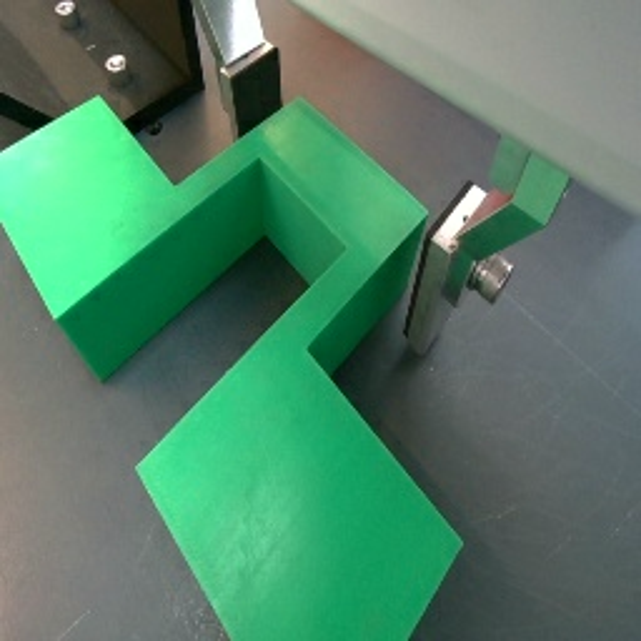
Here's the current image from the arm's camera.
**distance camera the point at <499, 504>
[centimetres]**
11.7

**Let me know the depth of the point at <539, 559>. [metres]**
0.111

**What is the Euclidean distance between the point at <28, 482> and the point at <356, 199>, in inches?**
4.7

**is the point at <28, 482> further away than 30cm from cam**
no

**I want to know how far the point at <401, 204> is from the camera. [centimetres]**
12.4

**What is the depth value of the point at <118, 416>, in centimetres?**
12.4

